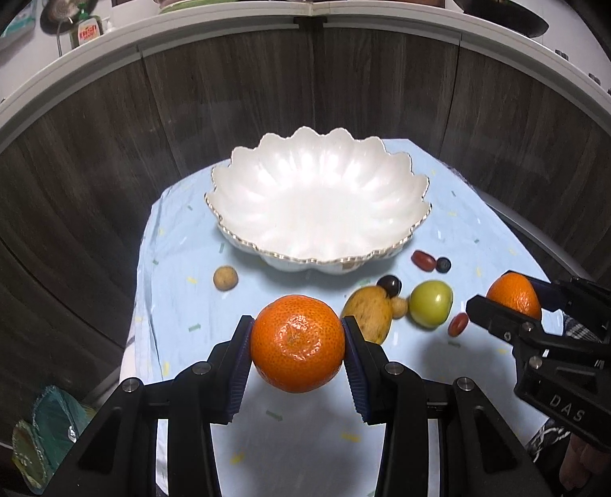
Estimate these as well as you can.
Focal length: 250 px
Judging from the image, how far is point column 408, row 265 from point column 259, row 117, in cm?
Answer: 48.9 centimeters
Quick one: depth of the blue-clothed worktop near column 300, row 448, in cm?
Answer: 15.8 centimeters
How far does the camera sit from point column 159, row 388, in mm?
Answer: 66 millimeters
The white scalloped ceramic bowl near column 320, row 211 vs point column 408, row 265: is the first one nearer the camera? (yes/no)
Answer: no
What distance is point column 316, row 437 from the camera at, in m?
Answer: 0.165 meters
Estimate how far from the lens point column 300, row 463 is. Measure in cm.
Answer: 14.9 centimeters
